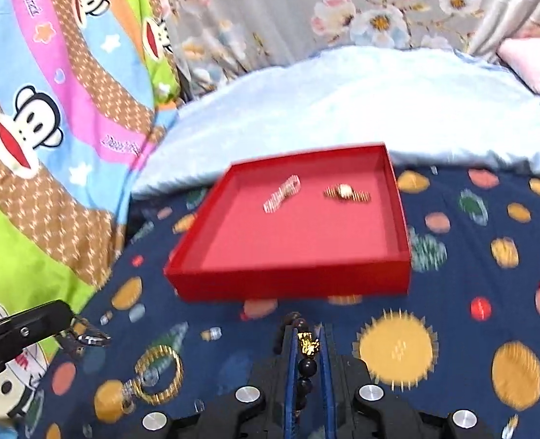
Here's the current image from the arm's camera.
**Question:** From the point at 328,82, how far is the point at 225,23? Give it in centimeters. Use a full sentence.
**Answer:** The distance of the point at 328,82 from the point at 225,23 is about 55.1 cm.

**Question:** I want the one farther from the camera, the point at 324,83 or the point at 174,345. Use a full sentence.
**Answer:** Of the two, the point at 324,83 and the point at 174,345, the farther is the point at 324,83.

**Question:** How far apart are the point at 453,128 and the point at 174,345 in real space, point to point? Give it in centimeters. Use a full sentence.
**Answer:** Measured point to point, the point at 453,128 and the point at 174,345 are 53.0 cm apart.

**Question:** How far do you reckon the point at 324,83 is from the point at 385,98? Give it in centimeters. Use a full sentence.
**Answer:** The direct distance between the point at 324,83 and the point at 385,98 works out to 27.1 cm.

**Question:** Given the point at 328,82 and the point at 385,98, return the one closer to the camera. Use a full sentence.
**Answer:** Of the point at 328,82 and the point at 385,98, the camera is closer to the point at 385,98.

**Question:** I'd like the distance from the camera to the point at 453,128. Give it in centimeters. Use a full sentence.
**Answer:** From the lens, the point at 453,128 is about 43.8 cm away.

